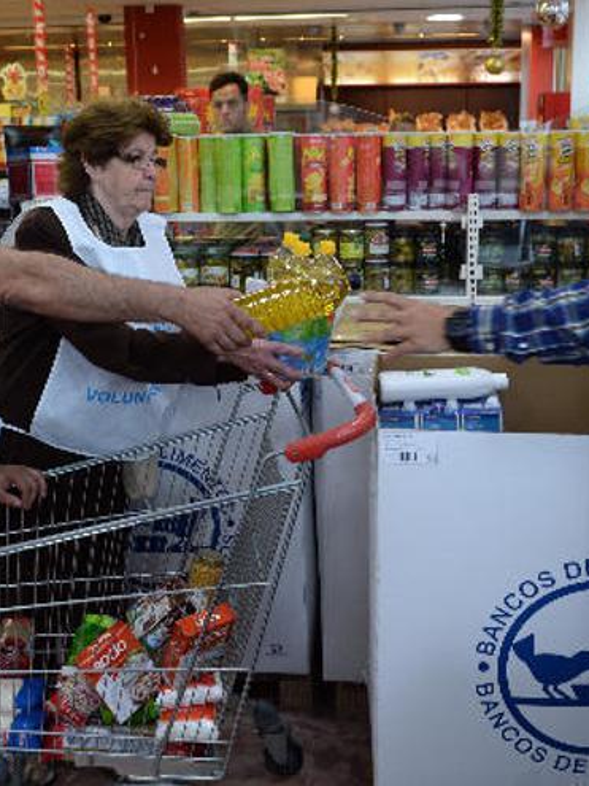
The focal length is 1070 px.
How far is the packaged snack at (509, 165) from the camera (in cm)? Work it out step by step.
Edges: (509, 132), (507, 208)
Physical size: about 28.7 cm
Size in pixels = sqrt((509 - 507)^2 + (208 - 132)^2) = 76 px
Distance from the camera = focal length * physical size / size in pixels = 1070 * 28.7 / 76 = 404.1 cm
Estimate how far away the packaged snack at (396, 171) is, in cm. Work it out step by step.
Edges: (395, 132), (394, 210)
Physical size: about 29.4 cm
Size in pixels = sqrt((395 - 394)^2 + (210 - 132)^2) = 78 px
Distance from the camera = focal length * physical size / size in pixels = 1070 * 29.4 / 78 = 403.3 cm
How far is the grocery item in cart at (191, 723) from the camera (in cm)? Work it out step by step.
Edges: (156, 724), (218, 724)
Physical size: about 12.5 cm
Size in pixels = 218 - 156 = 62 px
Distance from the camera = focal length * physical size / size in pixels = 1070 * 12.5 / 62 = 215.7 cm
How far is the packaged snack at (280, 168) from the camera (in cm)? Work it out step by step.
Edges: (281, 132), (282, 212)
Physical size: about 30.2 cm
Size in pixels = sqrt((282 - 281)^2 + (212 - 132)^2) = 80 px
Distance from the camera = focal length * physical size / size in pixels = 1070 * 30.2 / 80 = 403.9 cm
